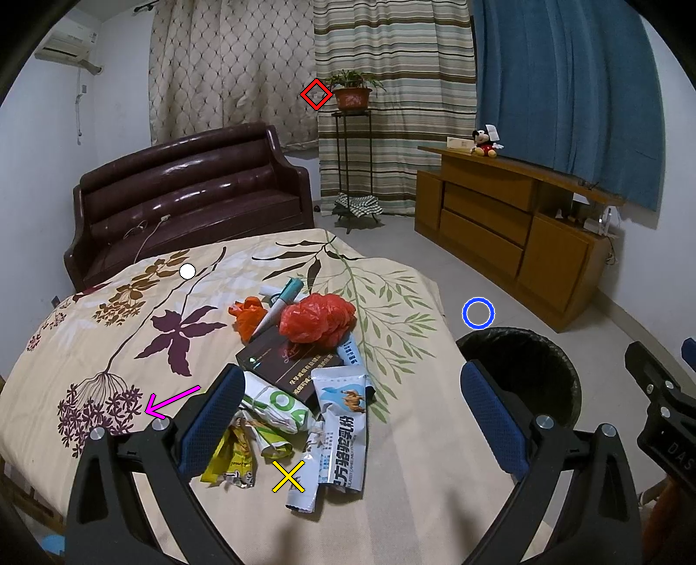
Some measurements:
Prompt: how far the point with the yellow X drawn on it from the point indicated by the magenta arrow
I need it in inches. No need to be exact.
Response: Just about 6 inches.

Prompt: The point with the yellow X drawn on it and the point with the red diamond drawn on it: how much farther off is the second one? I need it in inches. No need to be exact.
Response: The point with the red diamond drawn on it is farther by 70 inches.

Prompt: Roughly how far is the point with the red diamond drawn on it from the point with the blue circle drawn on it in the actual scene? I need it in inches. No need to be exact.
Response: About 88 inches.

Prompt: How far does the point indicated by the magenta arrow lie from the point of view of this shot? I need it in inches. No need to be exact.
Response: 7 inches.

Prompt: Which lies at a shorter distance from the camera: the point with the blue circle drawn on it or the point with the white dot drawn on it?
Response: Pretty sure it's the point with the white dot drawn on it.

